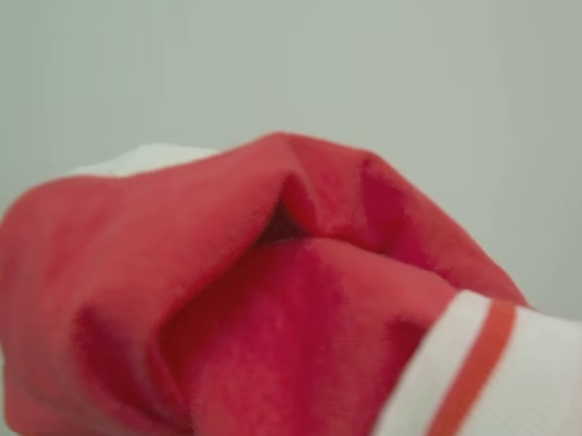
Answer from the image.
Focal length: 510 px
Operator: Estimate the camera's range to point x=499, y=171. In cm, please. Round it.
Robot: 59
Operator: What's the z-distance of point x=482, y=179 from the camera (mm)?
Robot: 597
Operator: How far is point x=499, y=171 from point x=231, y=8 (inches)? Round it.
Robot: 14
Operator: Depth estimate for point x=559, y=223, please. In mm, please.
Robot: 594
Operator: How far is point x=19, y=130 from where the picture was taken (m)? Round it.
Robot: 0.63
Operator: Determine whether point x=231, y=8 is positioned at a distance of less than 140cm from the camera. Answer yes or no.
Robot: yes
